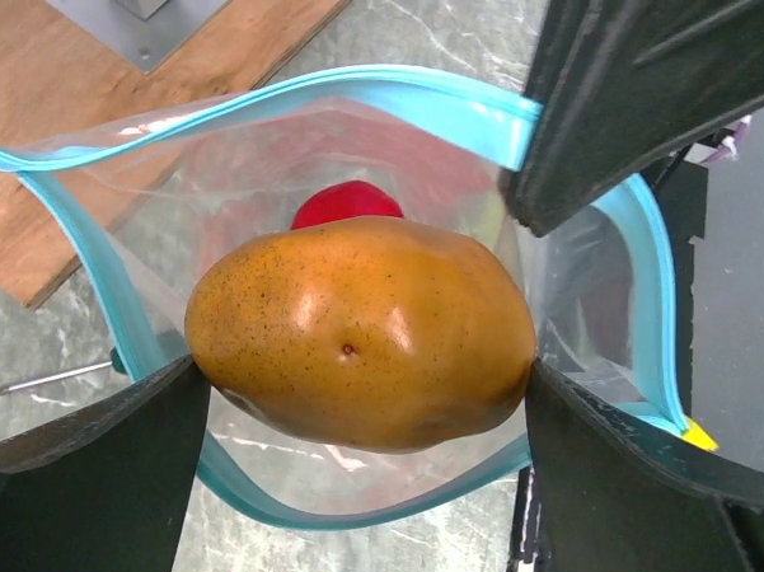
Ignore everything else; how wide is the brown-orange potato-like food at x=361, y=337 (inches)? 2.1
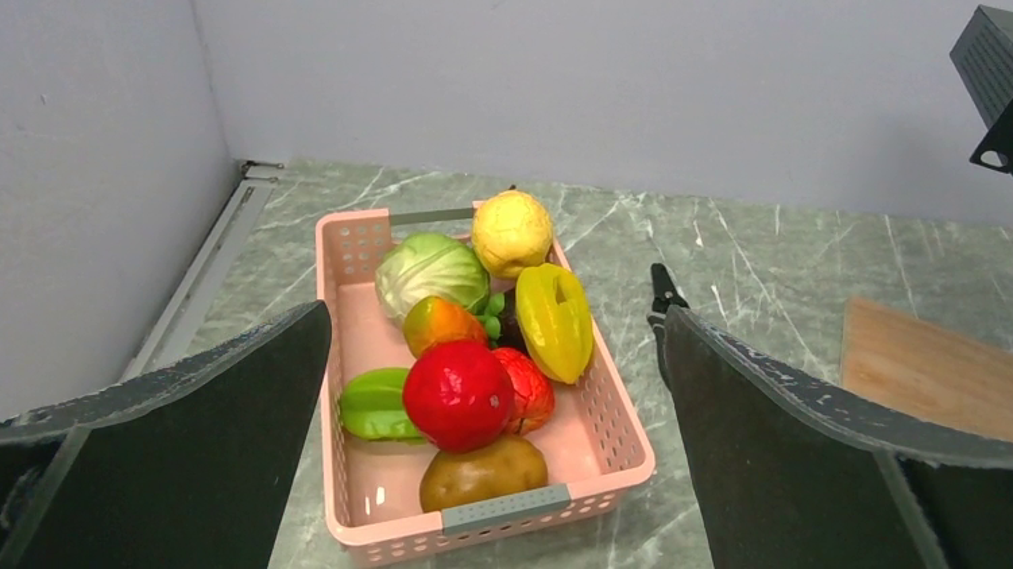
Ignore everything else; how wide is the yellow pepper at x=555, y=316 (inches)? 2.2
